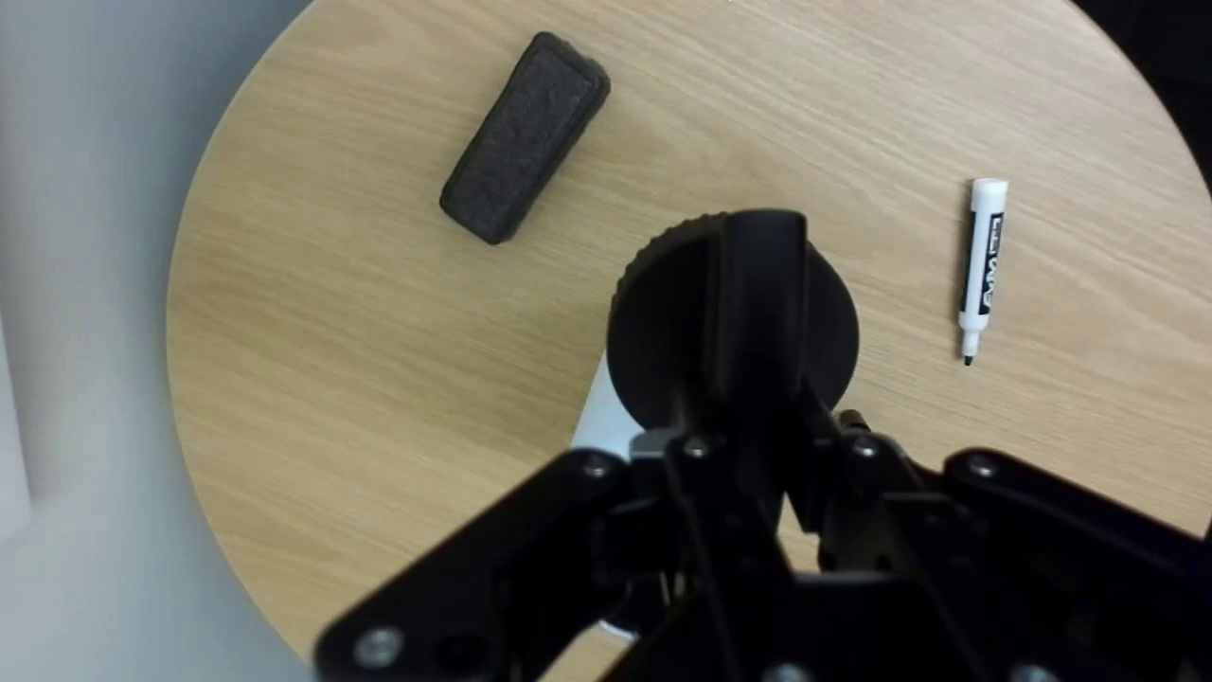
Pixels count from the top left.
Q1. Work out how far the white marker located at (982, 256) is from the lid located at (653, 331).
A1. 32 cm.

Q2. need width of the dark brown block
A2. 5 cm.

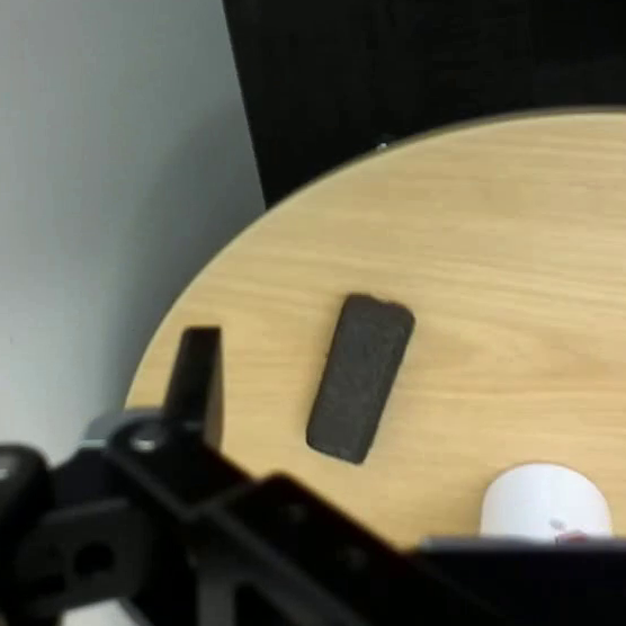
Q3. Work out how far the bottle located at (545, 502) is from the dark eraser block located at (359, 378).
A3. 15 cm.

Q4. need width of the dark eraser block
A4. 5 cm.

